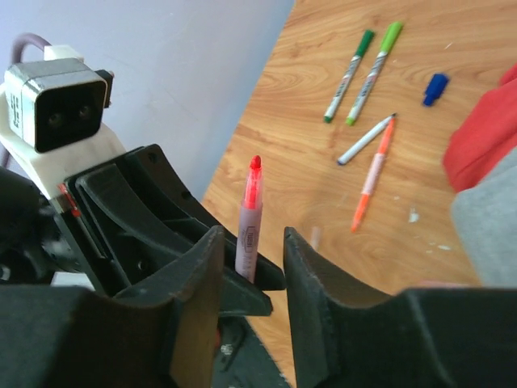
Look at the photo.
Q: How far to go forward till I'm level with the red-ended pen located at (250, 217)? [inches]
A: Approximately 0.3 inches
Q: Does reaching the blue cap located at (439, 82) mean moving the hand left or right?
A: Right
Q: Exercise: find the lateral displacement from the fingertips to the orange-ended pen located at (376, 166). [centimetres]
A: Right 13.9 centimetres
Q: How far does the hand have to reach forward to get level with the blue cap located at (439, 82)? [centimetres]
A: Approximately 20.8 centimetres
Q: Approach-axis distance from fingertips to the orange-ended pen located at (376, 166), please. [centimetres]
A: Approximately 16.5 centimetres
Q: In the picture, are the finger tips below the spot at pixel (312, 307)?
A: No
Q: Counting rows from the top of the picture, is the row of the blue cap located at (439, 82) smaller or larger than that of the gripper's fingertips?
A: Smaller
